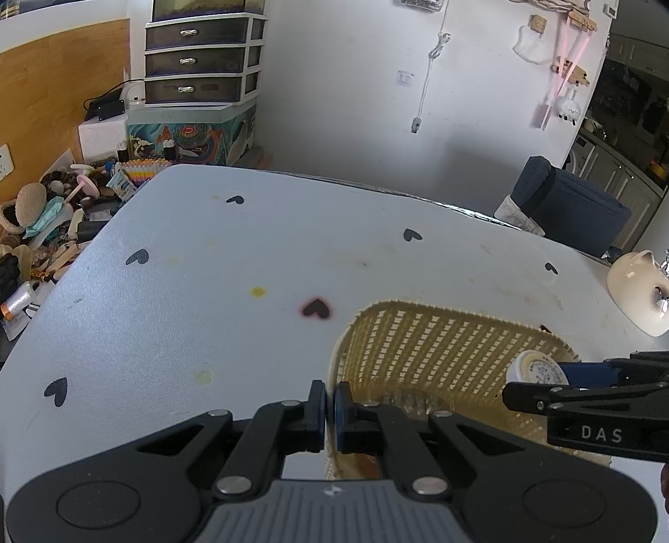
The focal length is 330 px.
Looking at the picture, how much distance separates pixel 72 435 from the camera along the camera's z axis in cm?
17.8

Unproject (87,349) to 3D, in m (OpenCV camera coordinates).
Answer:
(-0.231, 0.065, 0.239)

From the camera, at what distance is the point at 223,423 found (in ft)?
0.27

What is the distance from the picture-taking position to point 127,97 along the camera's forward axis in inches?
33.87

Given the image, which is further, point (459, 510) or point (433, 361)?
point (433, 361)

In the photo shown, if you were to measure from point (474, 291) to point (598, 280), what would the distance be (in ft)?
1.11

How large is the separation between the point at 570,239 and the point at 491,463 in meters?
0.91

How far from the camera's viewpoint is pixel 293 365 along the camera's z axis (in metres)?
0.27

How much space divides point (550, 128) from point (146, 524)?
1326 millimetres

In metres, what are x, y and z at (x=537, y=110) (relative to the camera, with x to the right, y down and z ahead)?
(0.700, -0.590, 0.901)

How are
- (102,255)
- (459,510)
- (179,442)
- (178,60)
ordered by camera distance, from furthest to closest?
(178,60)
(102,255)
(179,442)
(459,510)

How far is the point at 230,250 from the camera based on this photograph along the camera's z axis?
368 mm

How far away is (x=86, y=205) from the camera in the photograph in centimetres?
70.5

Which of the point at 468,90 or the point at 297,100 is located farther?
the point at 297,100

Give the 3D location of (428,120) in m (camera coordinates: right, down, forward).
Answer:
(0.319, -0.524, 1.022)

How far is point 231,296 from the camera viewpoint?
31.8 cm

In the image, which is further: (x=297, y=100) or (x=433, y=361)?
(x=297, y=100)

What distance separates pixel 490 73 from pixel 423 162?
42.1 cm

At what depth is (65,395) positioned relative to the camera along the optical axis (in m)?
0.20

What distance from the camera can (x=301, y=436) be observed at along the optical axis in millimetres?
88

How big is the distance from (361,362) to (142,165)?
34.80 inches

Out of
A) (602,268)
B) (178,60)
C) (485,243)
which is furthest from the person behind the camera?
(178,60)

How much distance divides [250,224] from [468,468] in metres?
0.39
